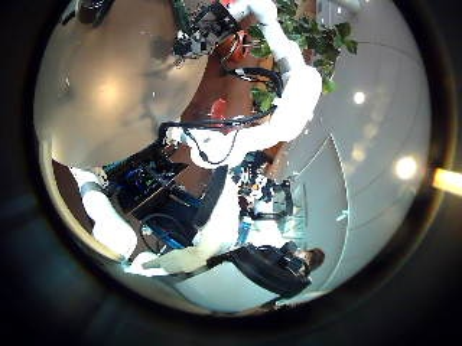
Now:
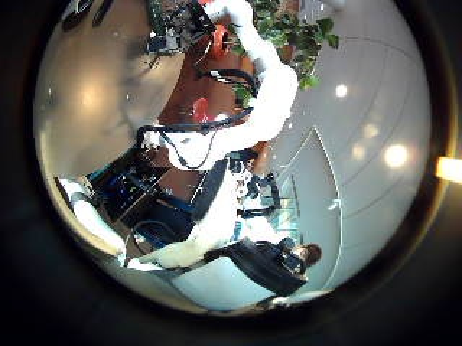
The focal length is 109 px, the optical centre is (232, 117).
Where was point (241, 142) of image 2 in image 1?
[263, 141]
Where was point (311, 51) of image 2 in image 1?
[329, 55]
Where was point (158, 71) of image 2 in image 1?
[182, 70]
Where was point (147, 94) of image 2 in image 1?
[172, 92]
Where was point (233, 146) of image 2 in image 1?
[255, 144]
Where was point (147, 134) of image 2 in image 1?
[169, 130]
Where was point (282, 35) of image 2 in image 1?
[302, 39]
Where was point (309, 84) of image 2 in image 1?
[327, 89]
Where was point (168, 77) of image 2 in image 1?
[192, 76]
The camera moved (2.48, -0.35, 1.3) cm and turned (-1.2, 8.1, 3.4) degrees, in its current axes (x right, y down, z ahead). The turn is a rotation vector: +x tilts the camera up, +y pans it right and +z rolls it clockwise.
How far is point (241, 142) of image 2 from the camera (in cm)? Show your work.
In image 1: (263, 141)
Lens distortion: small
With the camera's turn undone = (263, 141) rotated by (1.2, -8.1, -3.4) degrees = (248, 137)
Shift in x = 248 - 241 = 7 px, too small to triangulate
Depth by eye ~ 29.1 cm
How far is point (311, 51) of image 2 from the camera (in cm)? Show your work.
In image 1: (329, 55)
Lens distortion: too large to triangulate
Depth by eye ~ 114.4 cm
